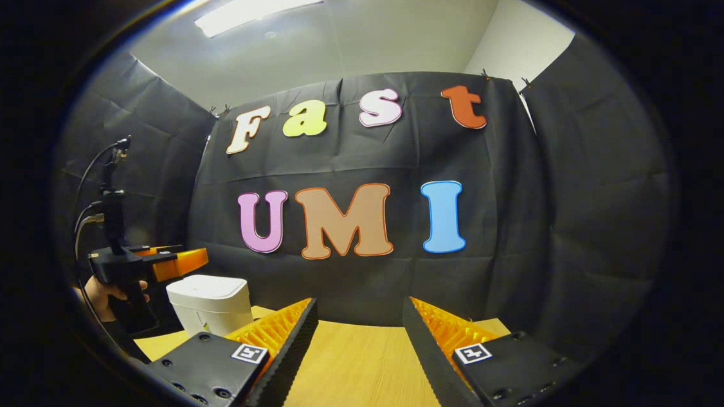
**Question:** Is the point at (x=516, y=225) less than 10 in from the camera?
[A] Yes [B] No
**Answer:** B

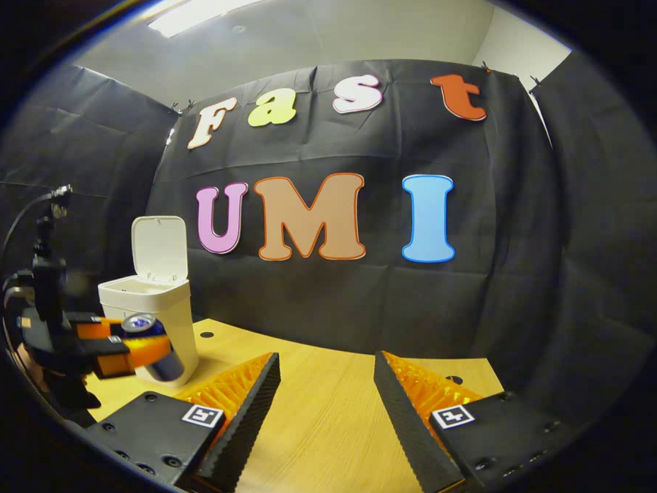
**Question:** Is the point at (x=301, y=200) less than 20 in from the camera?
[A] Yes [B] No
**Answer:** B

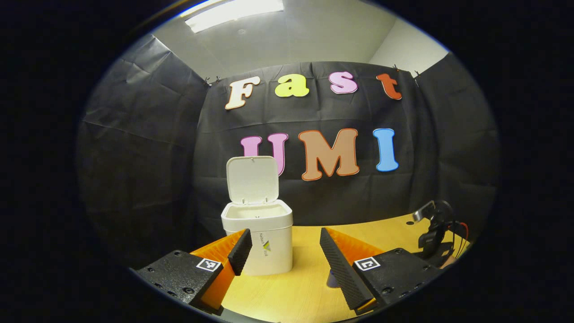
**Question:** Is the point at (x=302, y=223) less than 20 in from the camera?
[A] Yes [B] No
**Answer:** B

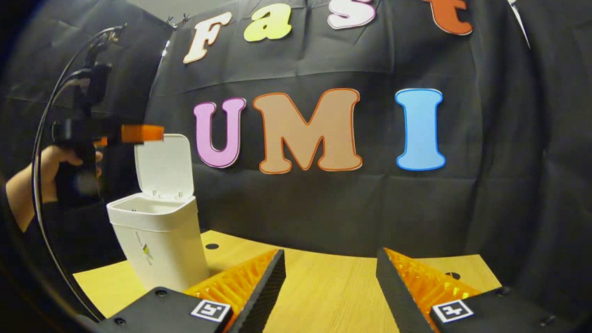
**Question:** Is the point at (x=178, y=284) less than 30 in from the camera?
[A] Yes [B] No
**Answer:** A

